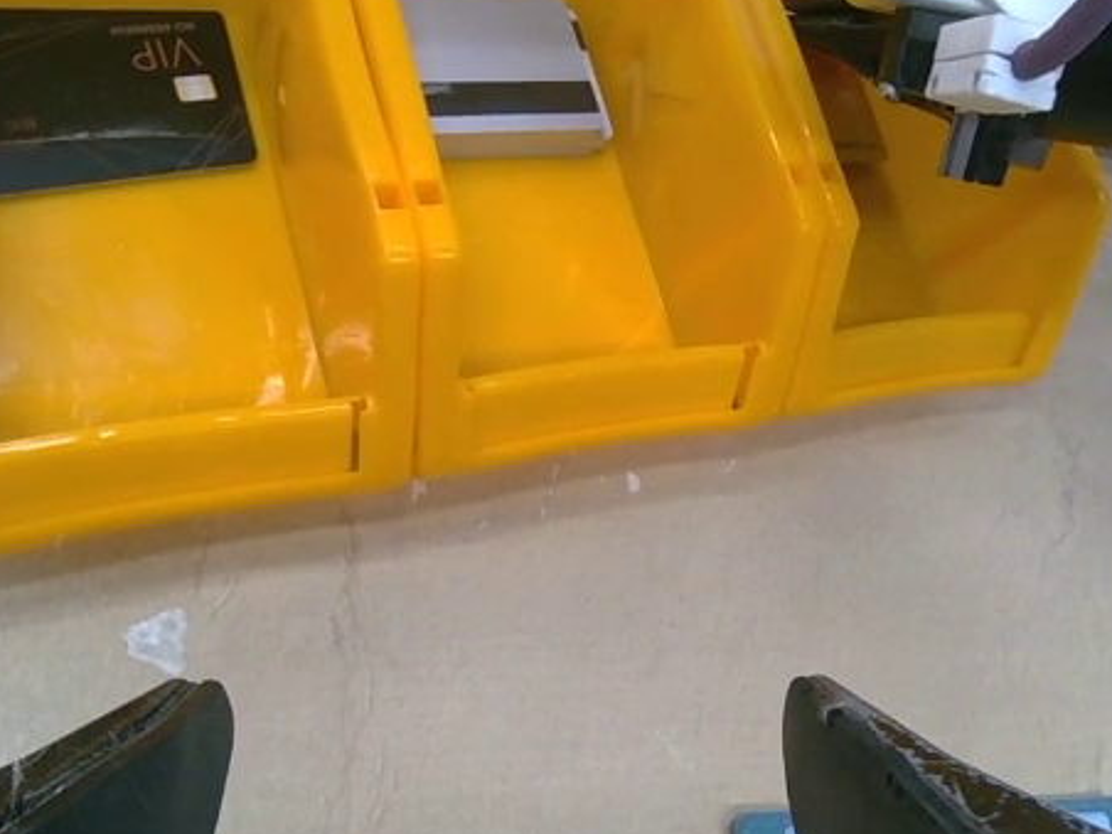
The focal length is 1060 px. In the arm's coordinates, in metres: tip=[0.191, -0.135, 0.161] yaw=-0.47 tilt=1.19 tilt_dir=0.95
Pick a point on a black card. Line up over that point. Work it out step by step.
Black card: pixel (75, 97)
Where the gripper would land: (331, 792)
Error right in the picture ≈ -0.090 m
Error up in the picture ≈ 0.191 m
Picture right, in the arm's axes = (cos(yaw), sin(yaw)) = (cos(-0.47), sin(-0.47)) = (0.892, -0.453)
Picture up, in the arm's axes = (-sin(yaw), cos(yaw)) = (0.453, 0.892)
Move = error right × picture right + error up × picture up = -0.090 × (0.892, -0.453) + 0.191 × (0.453, 0.892) = (0.006, 0.211) m
Goal = tip + move = (0.191, -0.135) + (0.006, 0.211) = (0.197, 0.076) m
Length of the move = √(0.006² + 0.211²) = 0.211 m
Lined up before moving (within 0.02 m)? 0.211 ≥ 0.02, so no
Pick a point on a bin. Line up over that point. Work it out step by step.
Bin: pixel (131, 343)
Where the gripper would land: (331, 792)
Error right in the picture ≈ -0.066 m
Error up in the picture ≈ 0.119 m
Picture right, in the arm's axes = (cos(yaw), sin(yaw)) = (cos(-0.47), sin(-0.47)) = (0.892, -0.453)
Picture up, in the arm's axes = (-sin(yaw), cos(yaw)) = (0.453, 0.892)
Move = error right × picture right + error up × picture up = -0.066 × (0.892, -0.453) + 0.119 × (0.453, 0.892) = (-0.005, 0.136) m
Goal = tip + move = (0.191, -0.135) + (-0.005, 0.136) = (0.186, 0.001) m
Length of the move = √((-0.005)² + 0.136²) = 0.136 m
Lined up before moving (within 0.02 m)? 0.136 ≥ 0.02, so no
